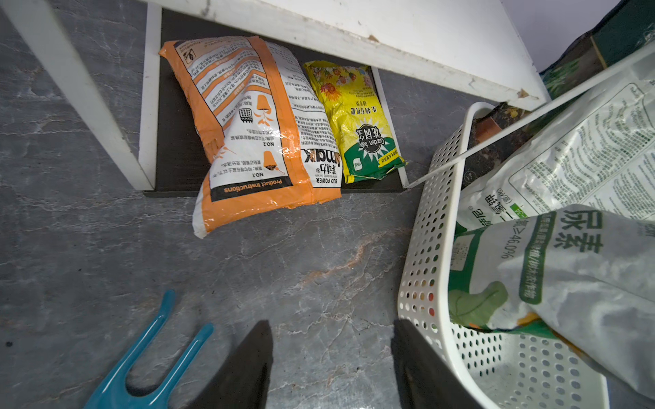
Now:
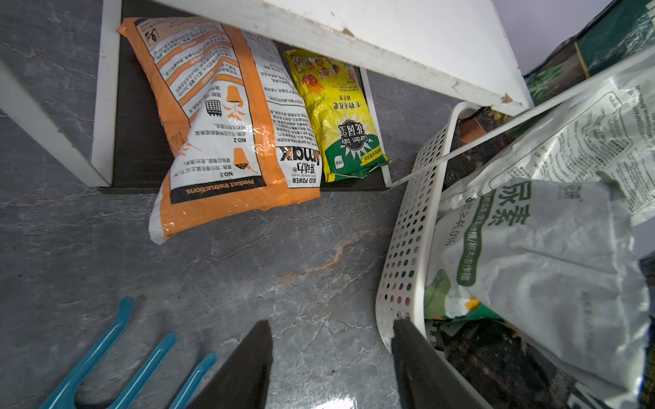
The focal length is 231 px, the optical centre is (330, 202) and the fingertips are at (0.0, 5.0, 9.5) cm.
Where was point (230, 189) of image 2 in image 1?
[261, 188]
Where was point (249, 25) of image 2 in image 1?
[289, 36]
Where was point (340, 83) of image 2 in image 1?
[357, 90]
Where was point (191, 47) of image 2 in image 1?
[223, 63]
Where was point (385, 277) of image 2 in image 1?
[406, 276]
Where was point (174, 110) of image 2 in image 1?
[209, 120]
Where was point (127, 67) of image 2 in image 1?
[166, 84]
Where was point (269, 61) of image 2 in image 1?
[292, 72]
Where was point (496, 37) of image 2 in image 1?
[509, 36]
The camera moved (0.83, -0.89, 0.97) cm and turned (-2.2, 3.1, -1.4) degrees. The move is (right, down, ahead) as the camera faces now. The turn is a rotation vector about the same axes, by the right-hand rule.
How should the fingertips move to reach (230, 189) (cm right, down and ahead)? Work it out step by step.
In image 1: (261, 188)
Lens distortion: small
With the camera's turn undone = (261, 188) rotated by (2.2, -3.1, 1.4) degrees = (247, 177)
Shift in x = 247 - 230 = 17 px
Pixels from centre = 247 - 330 = -83 px
Depth = (focal length * move right - pixels from centre * move ahead) / shift = (231 * 0.83 - (-83) * 0.97) / 17 = (191.73 - (-80.51)) / 17 = 272.24 / 17 = 16.0 cm
Right of the camera = (x - centre x) * depth / focal length = (230 - 330) * 16.0 / 231 = -6.9 cm
Down from the camera = (y - centre y) * depth / focal length = (189 - 202) * 16.0 / 231 = -0.9 cm
Offset = (right, down, depth) - fingertips = (-6.9, -0.9, 16.0) - (0.0, 5.0, 9.5) = (-6.9, -5.9, 6.5) cm
If I closed now, would that point be between the fingertips? no
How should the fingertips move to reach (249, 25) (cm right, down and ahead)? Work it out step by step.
In image 1: (289, 36)
Lens distortion: small
With the camera's turn undone = (289, 36) rotated by (2.2, -3.1, 1.4) degrees = (279, 19)
Shift in x = 279 - 249 = 30 px
Pixels from centre = 279 - 330 = -51 px
Depth = (focal length * move right - pixels from centre * move ahead) / shift = (231 * 0.83 - (-51) * 0.97) / 30 = (191.73 - (-49.47)) / 30 = 241.2 / 30 = 8.0 cm
Right of the camera ≈ -2.8 cm
Down from the camera ≈ -5.7 cm
Offset = (right, down, depth) - fingertips = (-2.8, -5.7, 8.0) - (0.0, 5.0, 9.5) = (-2.8, -10.7, -1.5) cm
If I closed now, would that point be between the fingertips? no
